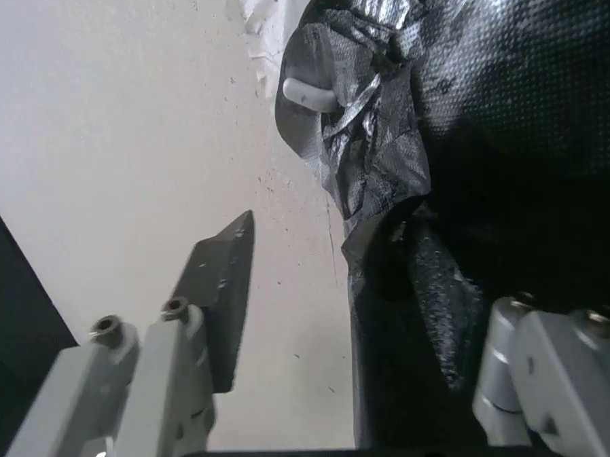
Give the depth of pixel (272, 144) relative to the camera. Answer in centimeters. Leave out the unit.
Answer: 18.7
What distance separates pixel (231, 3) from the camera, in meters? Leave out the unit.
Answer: 0.154
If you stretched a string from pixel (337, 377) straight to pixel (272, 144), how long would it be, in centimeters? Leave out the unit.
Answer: 15.8
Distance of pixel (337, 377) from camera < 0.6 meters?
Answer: Yes.
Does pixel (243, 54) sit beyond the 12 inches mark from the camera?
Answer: No.
